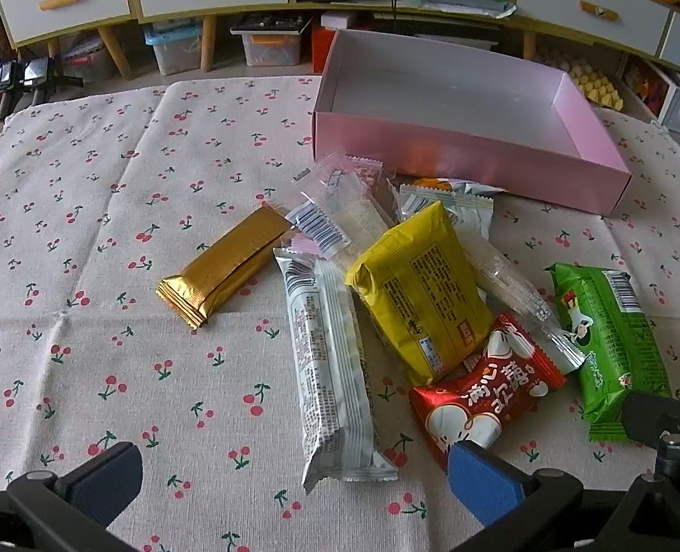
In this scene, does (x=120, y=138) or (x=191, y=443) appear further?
(x=120, y=138)

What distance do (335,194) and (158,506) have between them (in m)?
0.18

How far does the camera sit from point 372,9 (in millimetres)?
1018

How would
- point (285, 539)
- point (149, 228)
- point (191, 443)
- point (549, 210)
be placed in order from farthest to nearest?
point (549, 210) > point (149, 228) > point (191, 443) > point (285, 539)

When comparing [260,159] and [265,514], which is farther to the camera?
[260,159]

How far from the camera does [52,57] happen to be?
102.4cm

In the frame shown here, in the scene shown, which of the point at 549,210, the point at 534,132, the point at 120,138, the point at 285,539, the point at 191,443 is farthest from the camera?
the point at 534,132

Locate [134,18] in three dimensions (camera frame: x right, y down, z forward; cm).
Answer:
(-48.9, -66.3, 98.1)

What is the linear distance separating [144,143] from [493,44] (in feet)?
3.50

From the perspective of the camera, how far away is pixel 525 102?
46.2cm

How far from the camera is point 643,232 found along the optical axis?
34.6cm

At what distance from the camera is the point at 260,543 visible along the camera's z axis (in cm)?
18.6

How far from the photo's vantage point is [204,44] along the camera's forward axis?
1094 millimetres

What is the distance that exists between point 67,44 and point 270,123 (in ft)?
3.54

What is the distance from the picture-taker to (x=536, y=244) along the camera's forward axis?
32.3 centimetres

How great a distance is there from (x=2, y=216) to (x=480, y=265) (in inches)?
14.45

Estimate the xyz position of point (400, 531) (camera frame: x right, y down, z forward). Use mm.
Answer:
(29, 114, 191)

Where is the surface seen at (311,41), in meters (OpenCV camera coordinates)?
(-0.063, -0.625, 1.146)

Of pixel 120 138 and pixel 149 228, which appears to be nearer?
pixel 149 228

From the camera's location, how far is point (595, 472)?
0.21m

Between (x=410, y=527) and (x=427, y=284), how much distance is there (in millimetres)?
113

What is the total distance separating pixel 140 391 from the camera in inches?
9.16

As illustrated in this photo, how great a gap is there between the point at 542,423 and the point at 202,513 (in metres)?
0.18
